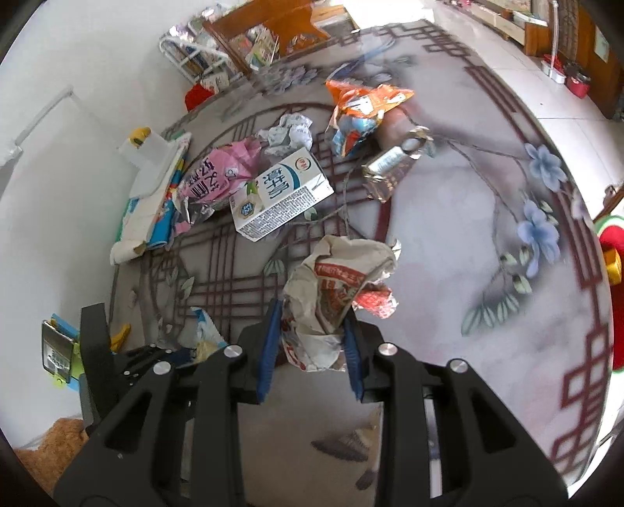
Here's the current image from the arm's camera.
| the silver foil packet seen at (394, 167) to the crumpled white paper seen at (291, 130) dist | 0.14 m |
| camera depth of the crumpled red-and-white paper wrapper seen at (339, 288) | 0.10 m |
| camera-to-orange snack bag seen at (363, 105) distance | 0.21 m |
